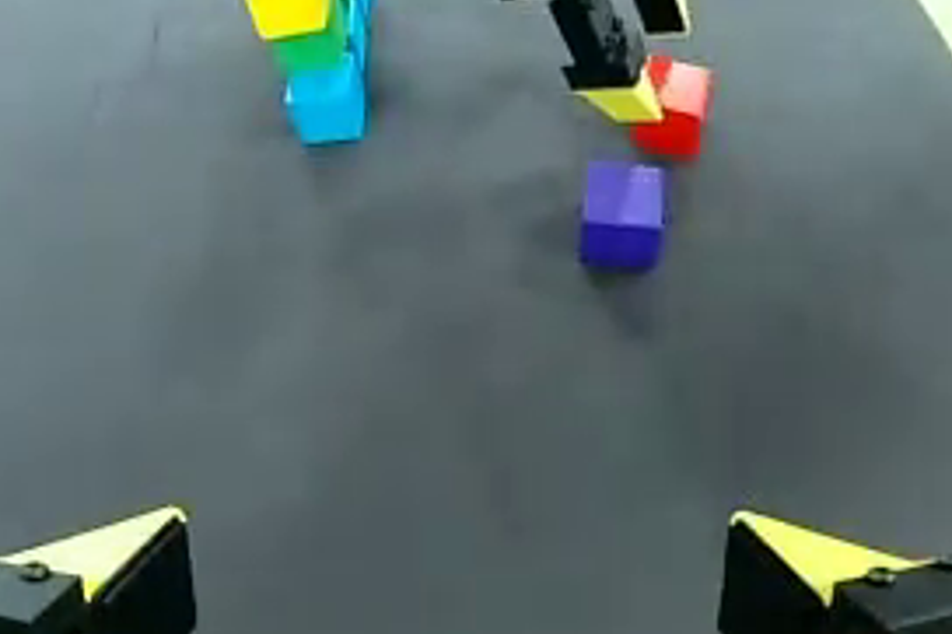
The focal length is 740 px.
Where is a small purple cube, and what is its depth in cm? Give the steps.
Pixel: (624, 194)
Edges: (624, 162), (624, 267)
Size in the image = 267 - 162 = 105 px
Real size ≈ 4.2 cm
Depth = focal length × real size / size in the image = 740 × 4.2 / 105 = 29.6 cm
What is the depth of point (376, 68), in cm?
37.1
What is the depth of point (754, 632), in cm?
8.9
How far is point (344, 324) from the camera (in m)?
0.297
